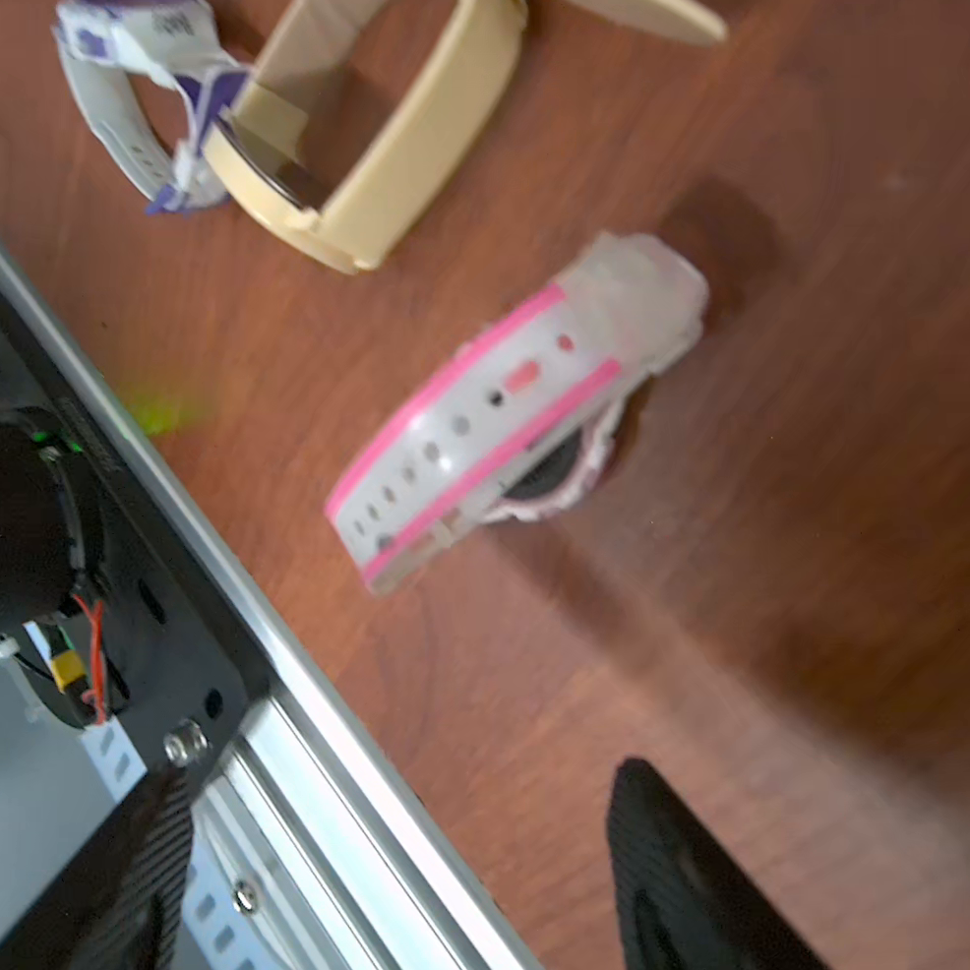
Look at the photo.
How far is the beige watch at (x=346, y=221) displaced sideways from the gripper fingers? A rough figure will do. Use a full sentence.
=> With respect to the gripper tips, the lateral displacement of the beige watch is 11 mm left.
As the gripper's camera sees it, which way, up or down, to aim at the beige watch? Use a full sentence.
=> For pointing at the beige watch, the required shift in the wrist image is up.
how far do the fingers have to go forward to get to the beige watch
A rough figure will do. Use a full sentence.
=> In the gripper's forward direction, the gap from the tips to the beige watch measures 59 mm.
